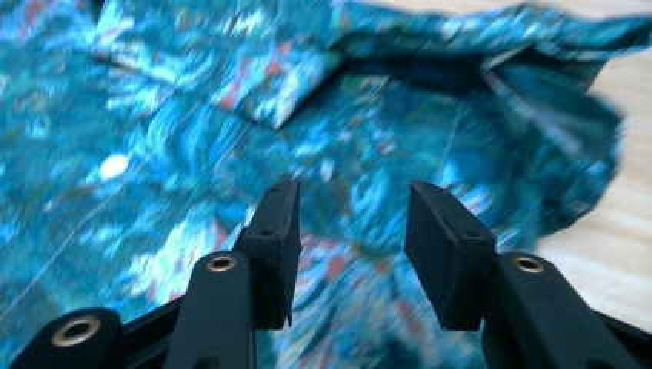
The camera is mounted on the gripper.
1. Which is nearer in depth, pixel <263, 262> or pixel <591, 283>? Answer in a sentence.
Out of pixel <263, 262> and pixel <591, 283>, closest to the camera is pixel <263, 262>.
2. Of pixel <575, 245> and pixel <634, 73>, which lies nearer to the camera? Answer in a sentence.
Out of pixel <575, 245> and pixel <634, 73>, closest to the camera is pixel <575, 245>.
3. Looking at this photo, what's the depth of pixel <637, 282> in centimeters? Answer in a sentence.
Seen from the camera, pixel <637, 282> lies at a depth of 12.6 cm.
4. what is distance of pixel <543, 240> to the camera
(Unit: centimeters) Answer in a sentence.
The camera sees pixel <543, 240> at a depth of 13.4 cm.
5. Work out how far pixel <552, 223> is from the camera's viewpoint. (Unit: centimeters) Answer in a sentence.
As far as I can tell, pixel <552, 223> is 14.1 cm from the camera.
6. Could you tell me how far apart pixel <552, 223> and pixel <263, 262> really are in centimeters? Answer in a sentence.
Going straight from pixel <552, 223> to pixel <263, 262> covers 12.9 cm.
